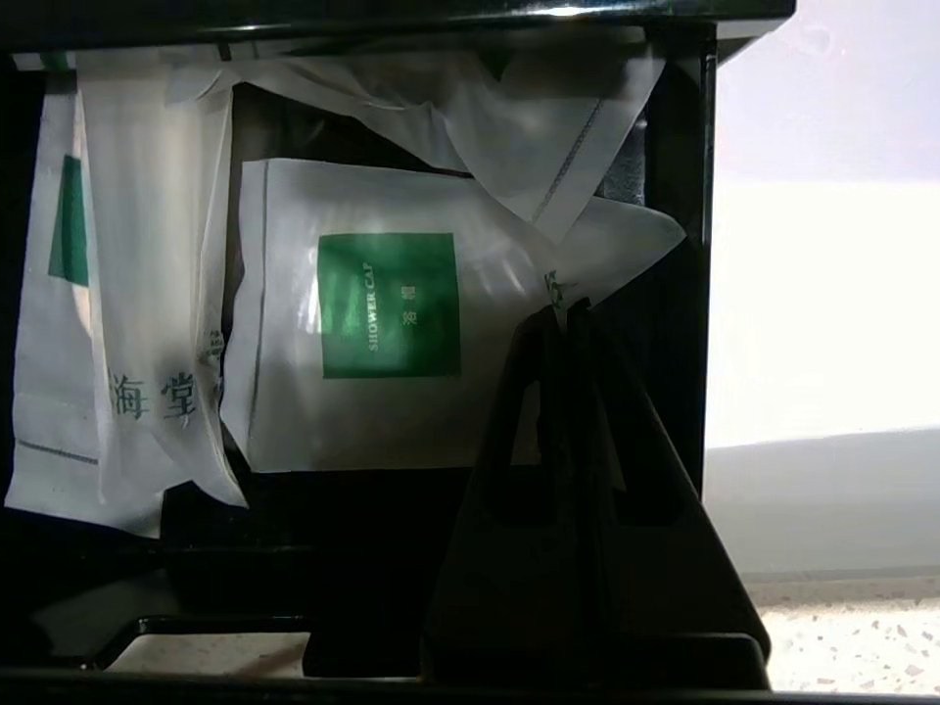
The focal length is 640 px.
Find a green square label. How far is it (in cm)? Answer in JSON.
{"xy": [386, 270], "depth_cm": 14.4}
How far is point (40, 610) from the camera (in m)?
0.148
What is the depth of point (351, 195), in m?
0.142
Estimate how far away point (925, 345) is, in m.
0.302
